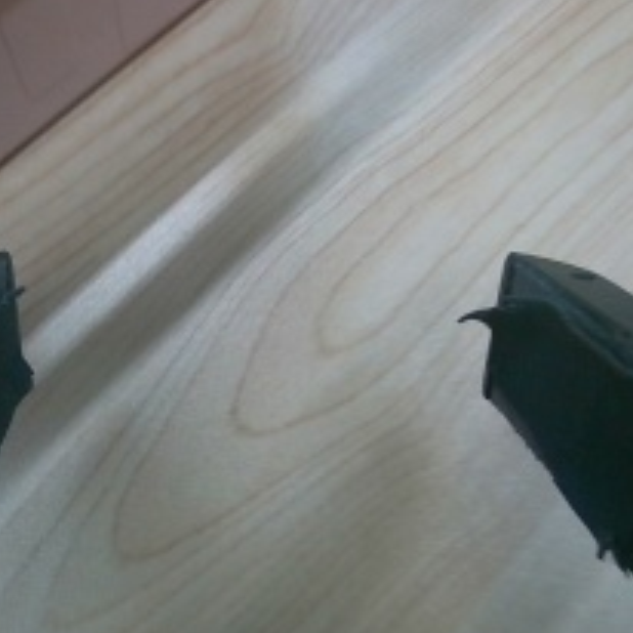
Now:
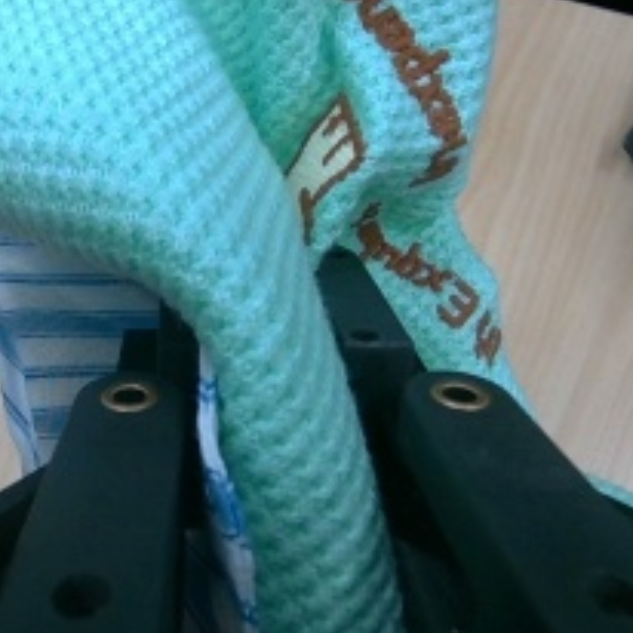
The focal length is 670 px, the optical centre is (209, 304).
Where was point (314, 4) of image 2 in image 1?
out of view
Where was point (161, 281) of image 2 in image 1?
out of view
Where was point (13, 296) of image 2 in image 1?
out of view
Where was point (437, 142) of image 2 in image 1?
out of view
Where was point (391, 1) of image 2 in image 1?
out of view
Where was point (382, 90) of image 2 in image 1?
out of view
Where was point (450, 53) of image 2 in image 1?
out of view
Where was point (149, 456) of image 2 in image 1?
on the gripper
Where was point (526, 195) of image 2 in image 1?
out of view
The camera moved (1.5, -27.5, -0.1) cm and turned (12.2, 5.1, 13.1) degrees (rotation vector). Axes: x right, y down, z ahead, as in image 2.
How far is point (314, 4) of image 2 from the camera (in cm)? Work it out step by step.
In image 1: out of view, so can't triangulate
Estimated depth ≈ 9.2 cm
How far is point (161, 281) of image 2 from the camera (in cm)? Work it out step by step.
In image 1: out of view, so can't triangulate
Estimated depth ≈ 7.4 cm
